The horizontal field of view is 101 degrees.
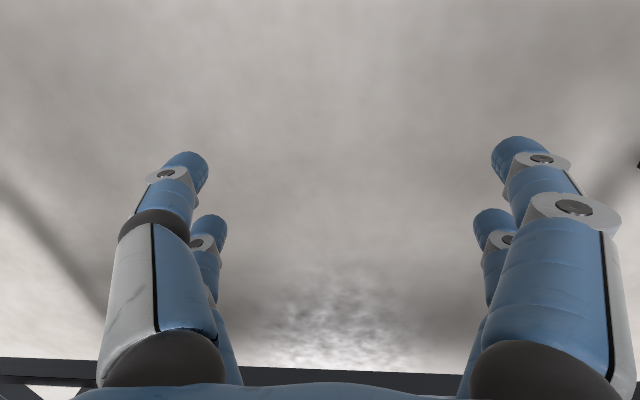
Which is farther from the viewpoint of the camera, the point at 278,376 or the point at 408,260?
the point at 408,260

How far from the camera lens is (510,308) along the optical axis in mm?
48

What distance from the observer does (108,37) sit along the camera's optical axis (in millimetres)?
464

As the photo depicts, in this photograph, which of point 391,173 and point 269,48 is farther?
point 391,173

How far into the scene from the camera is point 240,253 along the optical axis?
2.321 ft

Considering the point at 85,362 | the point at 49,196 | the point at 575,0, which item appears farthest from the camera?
the point at 49,196

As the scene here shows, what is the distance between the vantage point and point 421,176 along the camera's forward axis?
1.823 ft

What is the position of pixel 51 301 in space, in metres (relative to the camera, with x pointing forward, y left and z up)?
(0.883, 0.887, -0.335)

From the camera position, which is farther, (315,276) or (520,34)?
(315,276)

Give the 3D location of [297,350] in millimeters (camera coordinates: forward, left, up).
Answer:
(927, 78, -522)

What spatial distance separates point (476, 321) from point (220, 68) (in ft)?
3.01

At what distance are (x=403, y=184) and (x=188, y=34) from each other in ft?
1.59

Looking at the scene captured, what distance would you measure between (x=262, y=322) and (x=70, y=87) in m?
0.76

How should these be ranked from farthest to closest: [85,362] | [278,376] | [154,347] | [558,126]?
1. [85,362]
2. [278,376]
3. [558,126]
4. [154,347]

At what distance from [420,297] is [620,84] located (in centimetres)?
59.4

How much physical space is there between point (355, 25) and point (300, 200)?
34.8 cm

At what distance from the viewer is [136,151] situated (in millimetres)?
574

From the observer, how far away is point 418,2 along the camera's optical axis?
40.7cm

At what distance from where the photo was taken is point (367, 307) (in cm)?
78.3

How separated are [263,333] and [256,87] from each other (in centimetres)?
76.7

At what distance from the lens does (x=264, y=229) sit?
2.163 feet

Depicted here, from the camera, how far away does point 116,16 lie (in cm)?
44.6

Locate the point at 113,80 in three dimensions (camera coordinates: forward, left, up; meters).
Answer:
(0.501, 0.387, 0.224)
